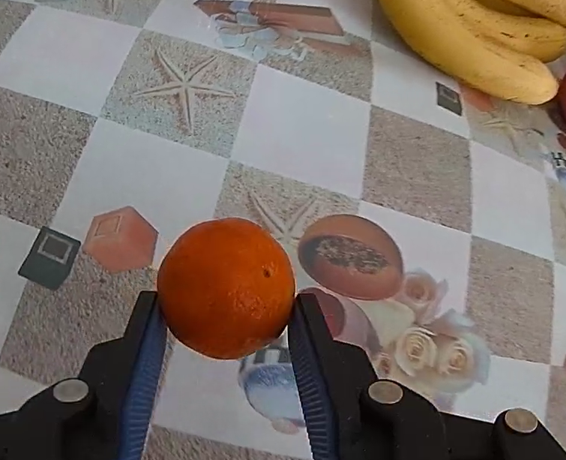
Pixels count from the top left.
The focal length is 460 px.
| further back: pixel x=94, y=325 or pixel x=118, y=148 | pixel x=118, y=148 |
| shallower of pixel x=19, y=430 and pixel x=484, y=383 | pixel x=19, y=430 |
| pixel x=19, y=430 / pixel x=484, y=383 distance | 0.21 meters |
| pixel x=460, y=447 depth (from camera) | 0.07 meters |
